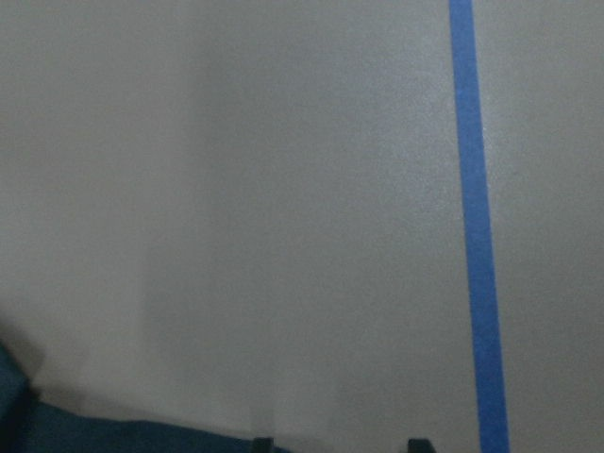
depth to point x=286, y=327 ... 18.1 cm
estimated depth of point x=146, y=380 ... 18.5 cm
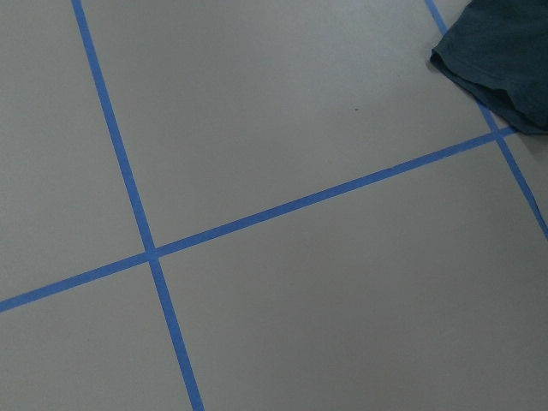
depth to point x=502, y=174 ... 44.5 cm
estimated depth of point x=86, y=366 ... 37.5 cm
